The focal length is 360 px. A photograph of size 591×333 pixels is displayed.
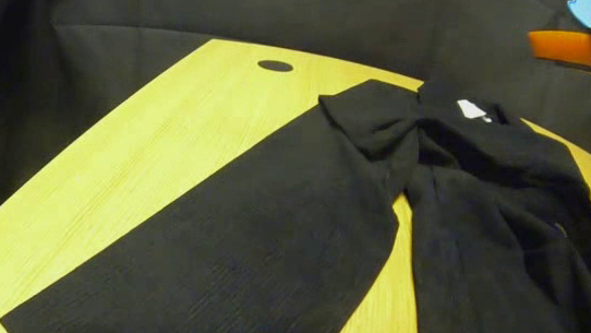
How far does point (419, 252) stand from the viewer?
21.4 cm

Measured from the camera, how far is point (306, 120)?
0.34 metres

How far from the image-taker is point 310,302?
0.556ft

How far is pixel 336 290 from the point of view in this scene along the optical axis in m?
0.18

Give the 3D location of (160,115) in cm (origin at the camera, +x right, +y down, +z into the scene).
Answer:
(-12.5, -5.8, 30.9)

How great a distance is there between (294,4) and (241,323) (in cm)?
67.1

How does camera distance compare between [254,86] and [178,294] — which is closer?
[178,294]

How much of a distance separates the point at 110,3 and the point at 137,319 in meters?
0.77

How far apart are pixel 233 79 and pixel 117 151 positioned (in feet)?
0.72

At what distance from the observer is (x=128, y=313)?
0.13m

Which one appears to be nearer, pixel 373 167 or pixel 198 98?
pixel 373 167

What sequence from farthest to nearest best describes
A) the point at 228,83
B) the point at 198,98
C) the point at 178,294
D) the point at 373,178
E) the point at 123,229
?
the point at 228,83, the point at 198,98, the point at 373,178, the point at 123,229, the point at 178,294

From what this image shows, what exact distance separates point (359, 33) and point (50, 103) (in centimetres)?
69.1

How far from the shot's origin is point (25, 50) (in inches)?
19.53

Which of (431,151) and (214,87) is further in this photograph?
(214,87)

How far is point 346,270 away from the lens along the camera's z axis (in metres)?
0.20

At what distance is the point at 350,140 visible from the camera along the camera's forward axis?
31.2cm

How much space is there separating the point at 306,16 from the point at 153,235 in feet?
2.05

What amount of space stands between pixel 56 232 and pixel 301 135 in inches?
8.71

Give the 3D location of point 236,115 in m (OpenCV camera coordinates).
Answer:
(-0.057, -0.057, 0.336)

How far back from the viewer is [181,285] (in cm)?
15.7

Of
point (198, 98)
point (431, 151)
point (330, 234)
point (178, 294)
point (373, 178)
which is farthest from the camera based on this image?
point (198, 98)

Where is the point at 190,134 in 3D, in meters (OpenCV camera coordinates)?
(-0.089, -0.032, 0.287)
